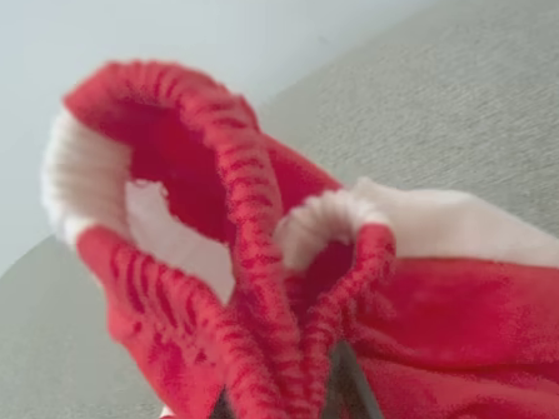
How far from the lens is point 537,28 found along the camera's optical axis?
29.6 cm

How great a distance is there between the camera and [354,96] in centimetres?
38.2

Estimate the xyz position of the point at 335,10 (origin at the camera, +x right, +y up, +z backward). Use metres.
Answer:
(0.046, 0.157, -0.539)

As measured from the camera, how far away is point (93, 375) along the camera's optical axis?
43.1cm

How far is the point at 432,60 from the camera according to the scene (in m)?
0.34

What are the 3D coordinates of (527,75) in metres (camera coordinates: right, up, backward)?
(0.108, 0.058, -0.279)

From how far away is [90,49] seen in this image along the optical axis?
0.61m

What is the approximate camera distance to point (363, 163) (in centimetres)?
32.8

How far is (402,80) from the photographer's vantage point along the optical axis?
1.160 ft

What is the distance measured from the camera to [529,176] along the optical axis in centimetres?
24.2

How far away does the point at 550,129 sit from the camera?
0.25 meters
